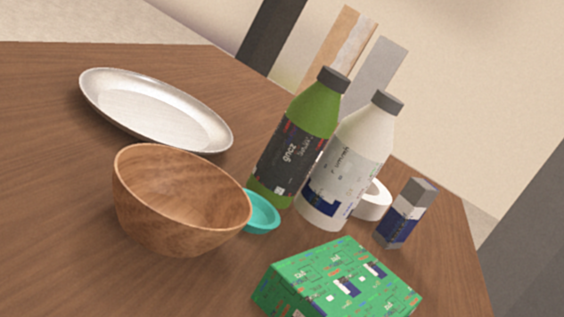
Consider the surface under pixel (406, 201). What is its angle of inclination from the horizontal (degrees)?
90
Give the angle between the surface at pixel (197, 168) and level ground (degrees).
74
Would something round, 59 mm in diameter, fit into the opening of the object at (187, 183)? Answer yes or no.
Yes
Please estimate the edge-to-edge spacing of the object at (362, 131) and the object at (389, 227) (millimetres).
38
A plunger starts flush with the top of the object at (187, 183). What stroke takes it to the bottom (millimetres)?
34
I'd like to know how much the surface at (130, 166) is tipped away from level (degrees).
69
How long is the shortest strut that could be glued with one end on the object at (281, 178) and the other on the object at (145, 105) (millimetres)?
33
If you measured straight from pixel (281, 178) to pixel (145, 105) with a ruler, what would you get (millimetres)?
171
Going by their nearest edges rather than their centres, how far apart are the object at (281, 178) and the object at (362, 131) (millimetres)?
5
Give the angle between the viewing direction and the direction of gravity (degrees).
70
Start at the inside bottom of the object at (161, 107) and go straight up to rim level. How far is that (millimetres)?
13
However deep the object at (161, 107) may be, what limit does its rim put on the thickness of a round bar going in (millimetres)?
153
